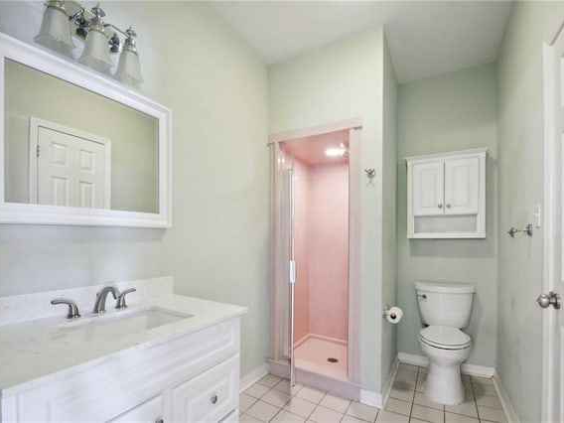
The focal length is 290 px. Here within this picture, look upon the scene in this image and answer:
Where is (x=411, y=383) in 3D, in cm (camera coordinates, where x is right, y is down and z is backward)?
(103, 137, -234)

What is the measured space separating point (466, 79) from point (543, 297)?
217 centimetres

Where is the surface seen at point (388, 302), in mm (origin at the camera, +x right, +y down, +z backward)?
(843, 719, -2320)

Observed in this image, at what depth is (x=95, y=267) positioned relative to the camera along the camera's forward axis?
129 cm

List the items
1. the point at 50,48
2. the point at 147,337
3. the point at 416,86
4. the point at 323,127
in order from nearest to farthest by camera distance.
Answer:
1. the point at 147,337
2. the point at 50,48
3. the point at 323,127
4. the point at 416,86

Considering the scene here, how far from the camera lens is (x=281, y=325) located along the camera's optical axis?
239 cm

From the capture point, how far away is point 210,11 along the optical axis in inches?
78.0

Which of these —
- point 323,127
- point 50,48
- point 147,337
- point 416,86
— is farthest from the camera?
point 416,86

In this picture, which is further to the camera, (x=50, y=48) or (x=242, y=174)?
(x=242, y=174)

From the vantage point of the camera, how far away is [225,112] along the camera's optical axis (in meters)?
2.11

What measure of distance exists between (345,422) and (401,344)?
3.97 feet

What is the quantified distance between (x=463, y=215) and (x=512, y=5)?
1.52 metres

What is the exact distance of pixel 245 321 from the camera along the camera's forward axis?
2.23m

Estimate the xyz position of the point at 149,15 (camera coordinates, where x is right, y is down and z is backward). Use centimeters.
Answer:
(-71, -106, -157)

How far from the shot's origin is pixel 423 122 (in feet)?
9.19

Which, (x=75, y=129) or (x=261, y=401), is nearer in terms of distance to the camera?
(x=75, y=129)

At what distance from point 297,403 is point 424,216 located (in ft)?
6.20

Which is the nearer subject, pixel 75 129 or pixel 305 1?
pixel 75 129

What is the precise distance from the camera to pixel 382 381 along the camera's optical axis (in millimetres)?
2046

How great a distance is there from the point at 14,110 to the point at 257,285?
1.83m

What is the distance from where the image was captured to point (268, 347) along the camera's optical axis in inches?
97.3

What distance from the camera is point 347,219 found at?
121 inches

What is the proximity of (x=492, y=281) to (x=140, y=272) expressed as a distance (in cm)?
271
